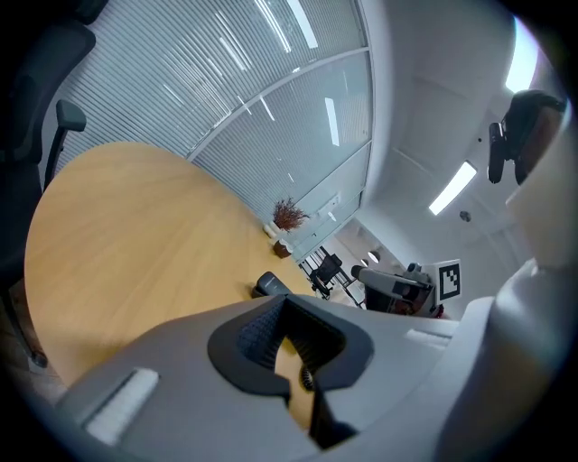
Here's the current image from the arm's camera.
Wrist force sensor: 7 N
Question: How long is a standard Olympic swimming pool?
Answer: A standard Olympic swimming pool is 50 metres long.

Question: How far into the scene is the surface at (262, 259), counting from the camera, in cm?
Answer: 48.8 cm

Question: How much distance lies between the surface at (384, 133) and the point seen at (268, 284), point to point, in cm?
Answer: 236.0 cm

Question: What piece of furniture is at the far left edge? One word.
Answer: Chair

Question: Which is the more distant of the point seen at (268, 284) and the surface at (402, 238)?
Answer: the surface at (402, 238)

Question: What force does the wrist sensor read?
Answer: 7 N

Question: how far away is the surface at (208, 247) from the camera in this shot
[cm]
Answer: 27.9 cm

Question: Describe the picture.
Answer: A tilted wide-angle view from a gripper shows a light wooden table in an office with a ribbed glass partition, a black chair, a small reddish plant and bright ceiling lights.

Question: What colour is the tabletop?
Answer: The tabletop is a light yellowish-brown.

